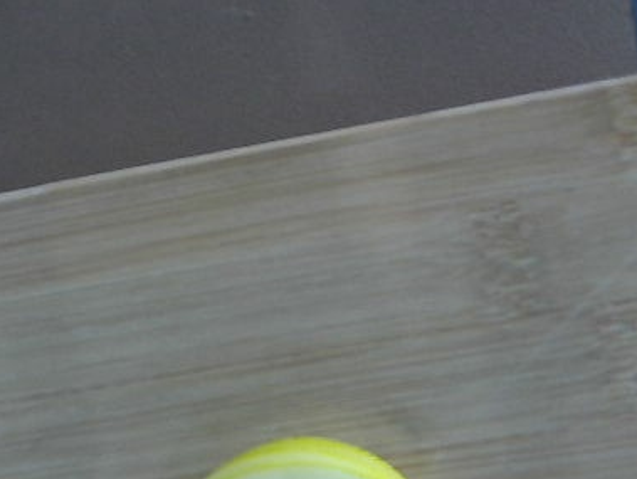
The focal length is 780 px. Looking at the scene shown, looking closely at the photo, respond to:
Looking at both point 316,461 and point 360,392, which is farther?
point 360,392

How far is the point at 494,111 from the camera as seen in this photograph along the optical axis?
152 mm

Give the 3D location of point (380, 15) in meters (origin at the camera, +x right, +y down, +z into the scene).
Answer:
(0.014, -0.050, 0.173)

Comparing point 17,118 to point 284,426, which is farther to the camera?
point 17,118

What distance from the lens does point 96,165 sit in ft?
0.581

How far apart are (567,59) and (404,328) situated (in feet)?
0.229

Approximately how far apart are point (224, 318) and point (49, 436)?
0.044 m

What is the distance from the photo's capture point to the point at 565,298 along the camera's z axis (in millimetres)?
153

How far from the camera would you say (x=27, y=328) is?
15.9cm

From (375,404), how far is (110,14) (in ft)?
0.346

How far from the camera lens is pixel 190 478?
0.158 meters

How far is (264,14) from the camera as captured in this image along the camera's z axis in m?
0.175

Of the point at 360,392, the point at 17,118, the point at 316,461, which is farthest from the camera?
the point at 17,118

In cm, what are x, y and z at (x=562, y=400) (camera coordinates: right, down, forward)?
(4.7, 3.1, 15.4)

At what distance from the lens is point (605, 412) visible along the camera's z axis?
0.503 ft

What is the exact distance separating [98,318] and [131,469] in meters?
0.032

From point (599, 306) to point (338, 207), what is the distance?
5.4 centimetres

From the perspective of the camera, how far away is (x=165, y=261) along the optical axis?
0.515 feet

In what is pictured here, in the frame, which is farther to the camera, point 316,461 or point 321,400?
point 321,400

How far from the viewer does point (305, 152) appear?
0.155 m

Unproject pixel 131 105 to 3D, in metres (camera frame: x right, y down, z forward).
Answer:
(-0.043, -0.031, 0.177)

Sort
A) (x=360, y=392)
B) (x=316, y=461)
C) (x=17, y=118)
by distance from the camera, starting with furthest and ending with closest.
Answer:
(x=17, y=118), (x=360, y=392), (x=316, y=461)

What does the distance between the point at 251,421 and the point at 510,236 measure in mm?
63
